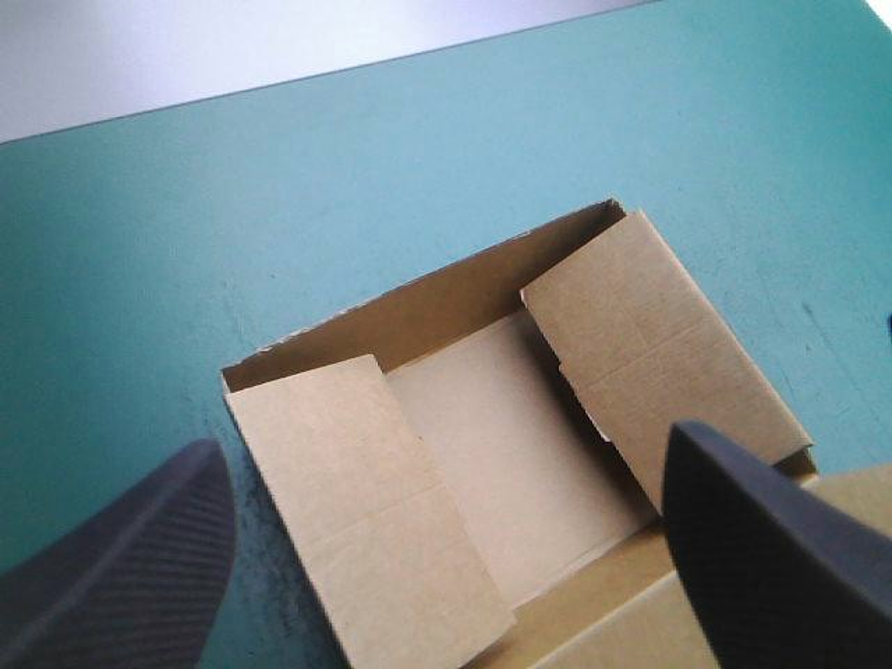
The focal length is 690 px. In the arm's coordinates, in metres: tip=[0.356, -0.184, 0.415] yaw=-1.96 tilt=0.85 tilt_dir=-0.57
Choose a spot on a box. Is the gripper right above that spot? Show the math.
Box: at (494, 495)
Spot straight below the gripper: (347, 593)
Error right in the image ≈ 0.104 m
Error up in the image ≈ 0.066 m
Image right, in the arm's axes = (cos(yaw), sin(yaw)) = (cos(-1.96), sin(-1.96)) = (-0.379, -0.925)
Image up, in the arm's axes = (-sin(yaw), cos(yaw)) = (0.925, -0.379)
Move = error right * image right + error up * image up = 0.104 * (-0.379, -0.925) + 0.066 * (0.925, -0.379) = (0.022, -0.121) m
Goal = tip + move = (0.356, -0.184) + (0.022, -0.121) = (0.378, -0.305) m
Distance to move = sqrt(0.022^2 + (-0.121)^2) = 0.123 m
Lined up (within 0.02 m)? 0.123 >= 0.02, so no
